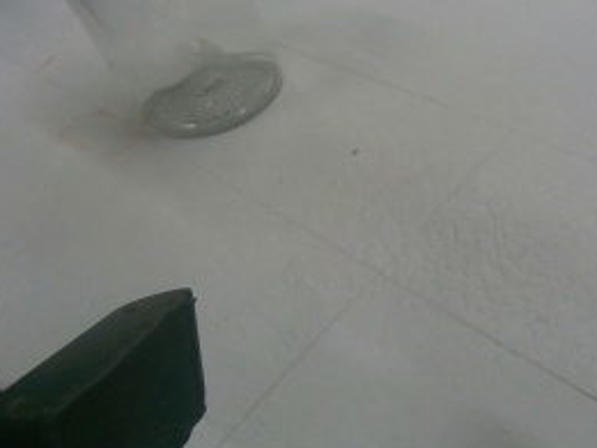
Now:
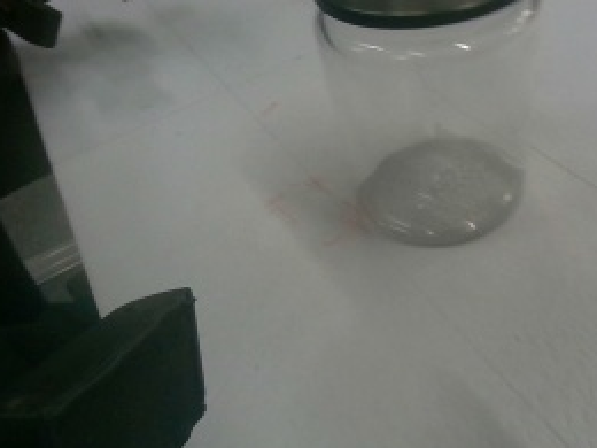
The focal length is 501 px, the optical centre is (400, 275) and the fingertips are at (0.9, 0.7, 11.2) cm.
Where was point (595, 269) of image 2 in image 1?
[341, 121]
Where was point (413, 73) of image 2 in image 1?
out of view
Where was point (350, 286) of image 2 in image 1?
[140, 179]
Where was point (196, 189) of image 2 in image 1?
out of view
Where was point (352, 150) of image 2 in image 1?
[130, 78]
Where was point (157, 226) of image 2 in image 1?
out of view
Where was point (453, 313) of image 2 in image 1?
[230, 177]
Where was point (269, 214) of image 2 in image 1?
[58, 144]
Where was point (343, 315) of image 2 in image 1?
[136, 202]
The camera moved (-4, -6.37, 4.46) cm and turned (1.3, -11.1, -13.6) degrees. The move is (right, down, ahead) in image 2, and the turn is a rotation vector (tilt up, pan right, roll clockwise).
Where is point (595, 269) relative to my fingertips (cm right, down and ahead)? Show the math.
Same point in image 1: (341, 121)
Lens distortion: small
Corrected for the turn = (341, 121) rotated by (-1.3, 11.1, 13.6) degrees = (474, 135)
Disparity in y = 135 - 269 = -134 px
Pixels from centre = 135 - 275 = -140 px
Depth = (focal length × move down - pixels from centre × move ahead) / disparity = (501 × (-6.37) - (-140) × 4.46) / (-134) = (-3191.37 - (-624.4)) / (-134) = -2566.97 / (-134) = 19.2 cm
Right of the camera = (x - centre x) × depth / focal length = (595 - 400) × 19.2 / 501 = 7.5 cm
Down from the camera = (y - centre y) × depth / focal length = (269 - 275) × 19.2 / 501 = -0.2 cm
Offset = (right, down, depth) - fingertips = (7.5, -0.2, 19.2) - (0.9, 0.7, 11.2) = (6.6, -0.9, 8.0) cm
Between the fingers? no
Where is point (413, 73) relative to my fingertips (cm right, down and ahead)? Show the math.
Same point in image 1: out of view, so can't triangulate
Depth ≈ 19.3 cm
Right of the camera = (x - centre x) × depth / focal length = (413 - 400) × 19.3 / 501 = 0.5 cm
Down from the camera = (y - centre y) × depth / focal length = (73 - 275) × 19.3 / 501 = -7.8 cm
Offset = (right, down, depth) - fingertips = (0.5, -7.8, 19.3) - (0.9, 0.7, 11.2) = (-0.4, -8.5, 8.1) cm
Between the fingers? no
